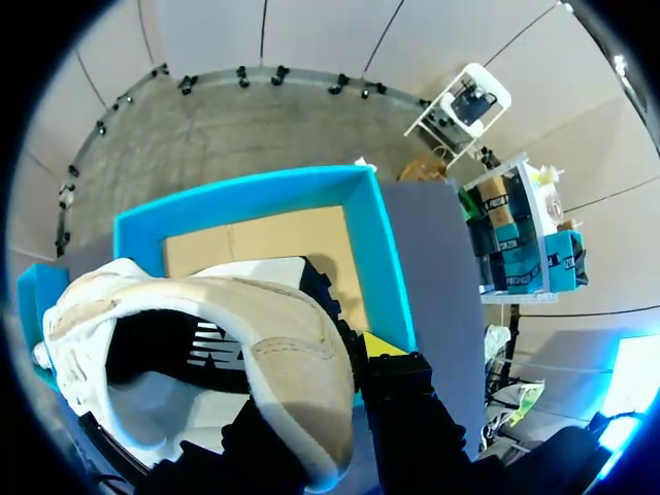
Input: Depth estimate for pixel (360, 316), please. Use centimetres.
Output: 38.0 centimetres
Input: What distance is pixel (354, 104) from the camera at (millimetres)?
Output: 1412 millimetres
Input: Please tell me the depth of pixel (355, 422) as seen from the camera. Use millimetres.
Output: 346 millimetres
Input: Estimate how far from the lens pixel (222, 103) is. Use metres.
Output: 1.121 metres
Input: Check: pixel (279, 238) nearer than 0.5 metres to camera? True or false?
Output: true
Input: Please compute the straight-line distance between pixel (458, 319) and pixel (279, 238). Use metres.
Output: 0.427 metres
